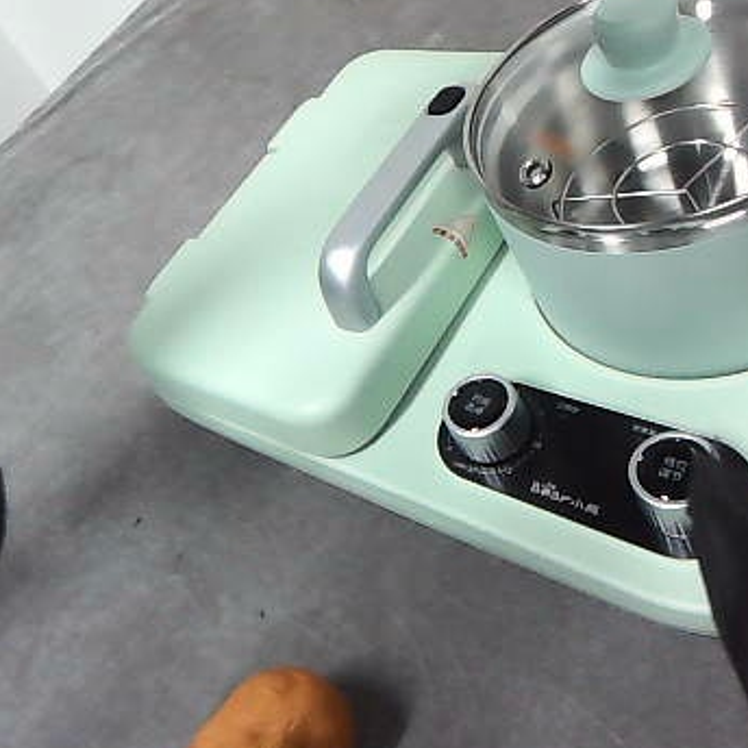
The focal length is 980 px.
hand-cam up/down offset from the gripper axis to the lid knob @ [649, 51] ... 1.1 centimetres up.
the lid knob @ [649, 51] horizontal offset from tool tip ... 11.3 centimetres right.
sensor-to-lid knob @ [649, 51] distance ... 36.7 centimetres.
wrist-cam gripper alignment to the potato @ [281, 727] ... 2.5 centimetres left and 23.6 centimetres down.
